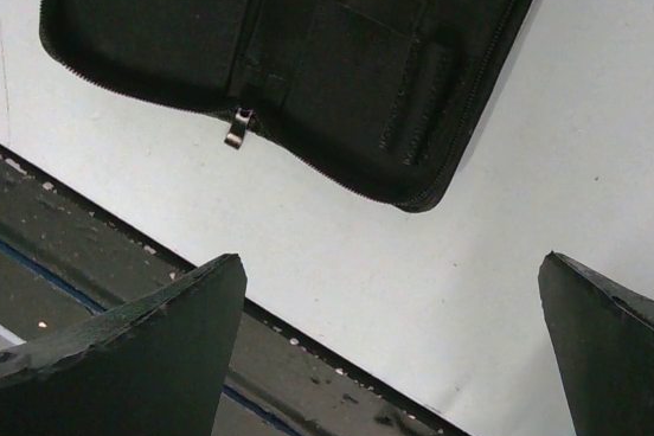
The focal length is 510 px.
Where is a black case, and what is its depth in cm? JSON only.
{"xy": [320, 31], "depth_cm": 24.0}
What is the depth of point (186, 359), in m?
0.108
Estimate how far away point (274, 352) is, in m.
0.307
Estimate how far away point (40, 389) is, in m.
0.064
